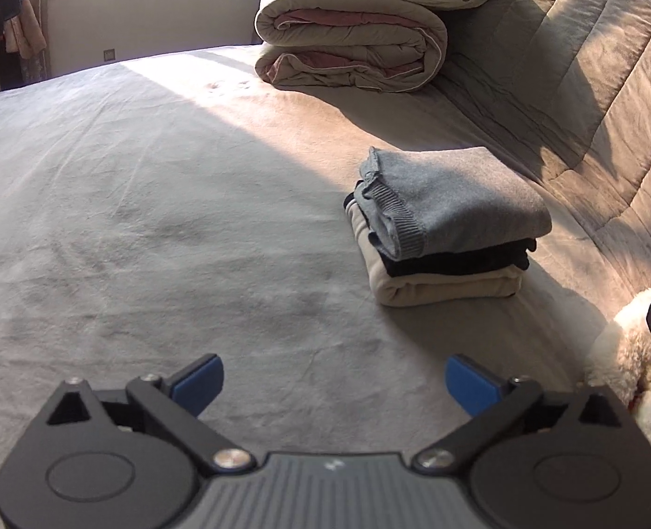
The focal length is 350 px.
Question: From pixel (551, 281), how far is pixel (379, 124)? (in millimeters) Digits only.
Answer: 452

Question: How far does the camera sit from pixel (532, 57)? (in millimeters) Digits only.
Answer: 590

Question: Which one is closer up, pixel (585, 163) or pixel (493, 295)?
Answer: pixel (493, 295)

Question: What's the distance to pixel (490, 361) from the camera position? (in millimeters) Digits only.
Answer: 323

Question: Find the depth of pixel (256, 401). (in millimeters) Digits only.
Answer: 278

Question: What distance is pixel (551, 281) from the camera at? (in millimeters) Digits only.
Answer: 404

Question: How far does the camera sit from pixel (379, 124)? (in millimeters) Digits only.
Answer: 669

